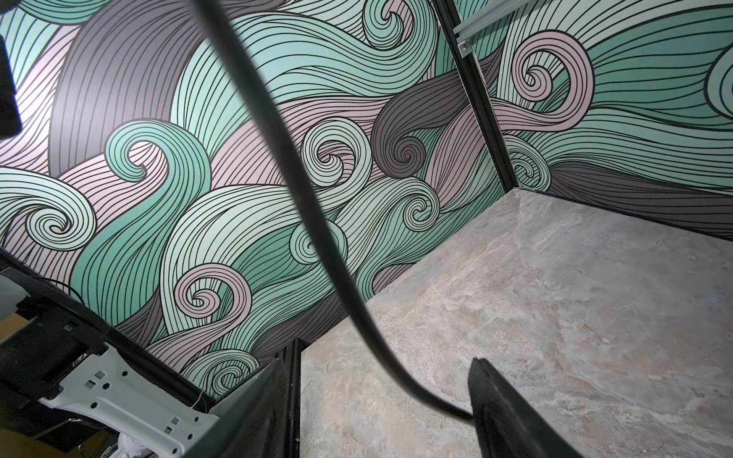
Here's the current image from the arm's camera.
Relative to the camera, the spot at 74,247 sits at a depth of 54.4 cm.
The spot at 218,385 and the spot at 163,154 differ in depth, and the closer of them is the spot at 163,154.
Along the camera's viewing axis, the spot at 350,24 is 54.9 cm out.
The segment joining the spot at 502,366 and the spot at 166,102 has a length of 75.2 cm.
The camera depth at the spot at 502,366 is 38.6 cm.
Relative to the camera, the spot at 74,353 sits at a depth of 29.7 cm.
